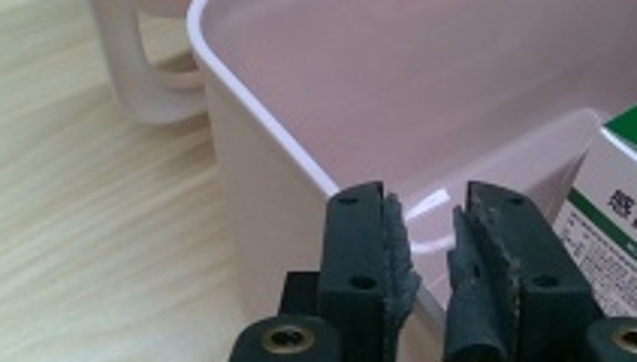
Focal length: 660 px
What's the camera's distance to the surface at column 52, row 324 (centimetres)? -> Somewhere near 24.3 centimetres.
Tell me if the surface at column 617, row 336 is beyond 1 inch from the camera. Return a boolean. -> true
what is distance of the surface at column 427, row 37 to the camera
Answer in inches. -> Roughly 8.5 inches from the viewpoint.
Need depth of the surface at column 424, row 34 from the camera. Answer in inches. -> Depth: 8.4 inches.
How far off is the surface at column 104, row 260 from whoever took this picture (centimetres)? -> The camera is 26.1 centimetres from the surface at column 104, row 260.
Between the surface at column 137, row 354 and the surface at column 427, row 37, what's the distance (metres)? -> It's about 0.149 metres.
